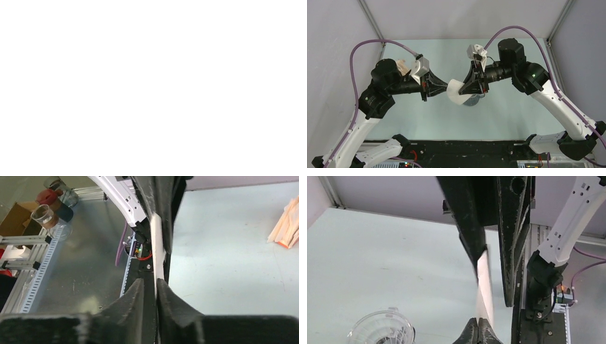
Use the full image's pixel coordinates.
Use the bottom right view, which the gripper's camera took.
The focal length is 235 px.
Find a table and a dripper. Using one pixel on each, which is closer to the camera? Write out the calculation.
Table: at (359, 258), depth ≈ 71.6 cm
Dripper: at (382, 335), depth ≈ 43.1 cm
Depths: 43.1 < 71.6
Answer: dripper
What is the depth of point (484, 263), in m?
0.16
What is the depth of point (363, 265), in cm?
70.2
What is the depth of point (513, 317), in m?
0.63
